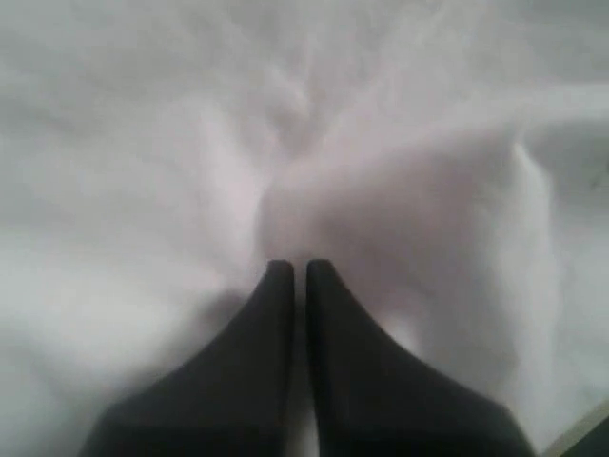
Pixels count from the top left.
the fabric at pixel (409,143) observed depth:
137 mm
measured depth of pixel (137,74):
110 mm
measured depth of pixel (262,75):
117 mm
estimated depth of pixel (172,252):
128 mm
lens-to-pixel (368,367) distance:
75 mm
